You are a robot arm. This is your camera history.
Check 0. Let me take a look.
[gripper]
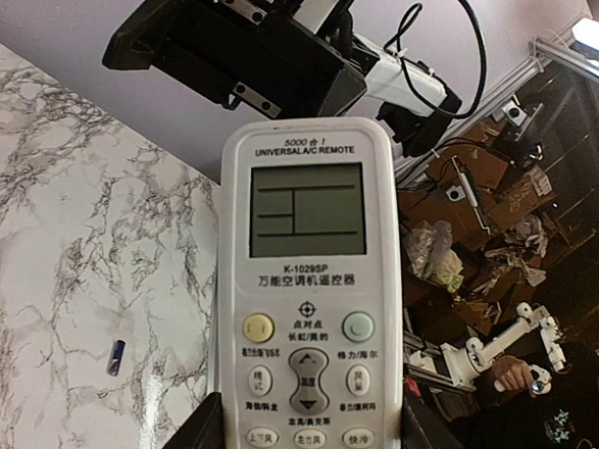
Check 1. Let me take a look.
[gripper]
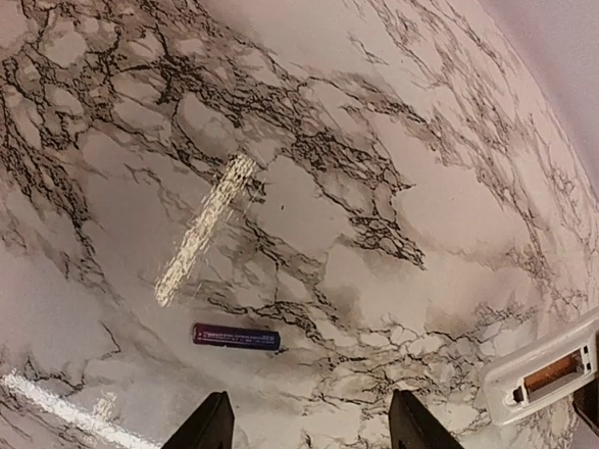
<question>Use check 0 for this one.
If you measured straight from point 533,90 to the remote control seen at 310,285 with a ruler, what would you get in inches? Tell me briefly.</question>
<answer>Approximately 32.5 inches.</answer>
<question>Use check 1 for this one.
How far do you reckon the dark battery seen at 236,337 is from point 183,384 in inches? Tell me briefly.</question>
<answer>Around 1.4 inches.</answer>
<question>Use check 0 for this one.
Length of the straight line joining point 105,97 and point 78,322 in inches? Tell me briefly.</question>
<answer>approx 18.6 inches</answer>
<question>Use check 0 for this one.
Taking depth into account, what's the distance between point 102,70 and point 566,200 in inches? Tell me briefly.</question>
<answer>It's about 159.2 inches.</answer>
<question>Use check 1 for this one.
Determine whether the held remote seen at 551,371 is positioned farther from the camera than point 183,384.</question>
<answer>yes</answer>
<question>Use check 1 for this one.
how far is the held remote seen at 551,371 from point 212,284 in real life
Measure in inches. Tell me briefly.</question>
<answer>Looks like 8.8 inches.</answer>
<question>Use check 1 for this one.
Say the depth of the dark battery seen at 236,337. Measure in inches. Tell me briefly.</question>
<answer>Its depth is about 6.4 inches.</answer>
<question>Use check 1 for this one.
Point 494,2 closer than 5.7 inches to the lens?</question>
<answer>no</answer>
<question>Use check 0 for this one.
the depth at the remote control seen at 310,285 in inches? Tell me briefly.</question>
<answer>The depth is 3.3 inches.</answer>
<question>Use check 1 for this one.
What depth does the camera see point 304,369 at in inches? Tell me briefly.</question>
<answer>Close to 7.1 inches.</answer>
